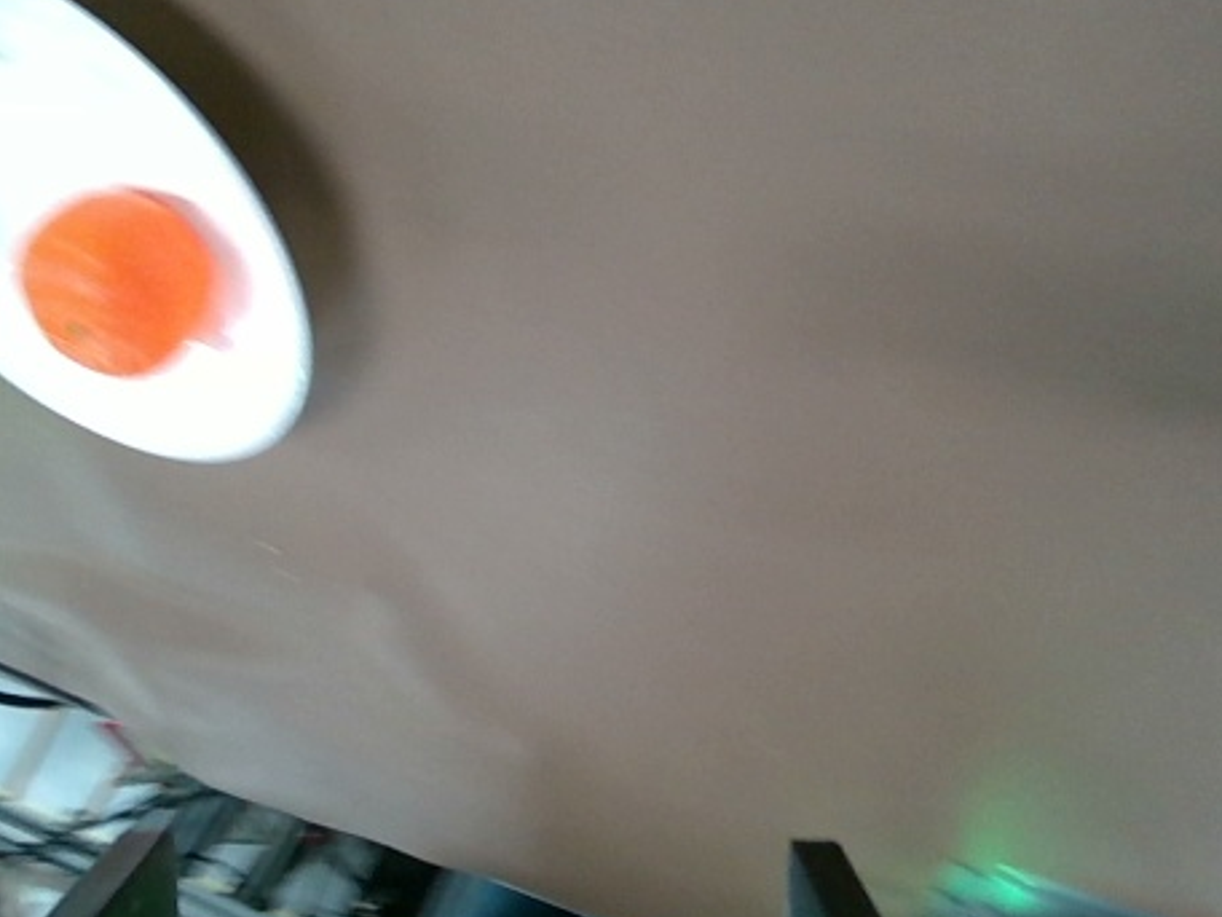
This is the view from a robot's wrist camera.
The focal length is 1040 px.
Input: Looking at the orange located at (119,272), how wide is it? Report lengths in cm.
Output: 7.2 cm
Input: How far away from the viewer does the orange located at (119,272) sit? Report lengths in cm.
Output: 38.3 cm
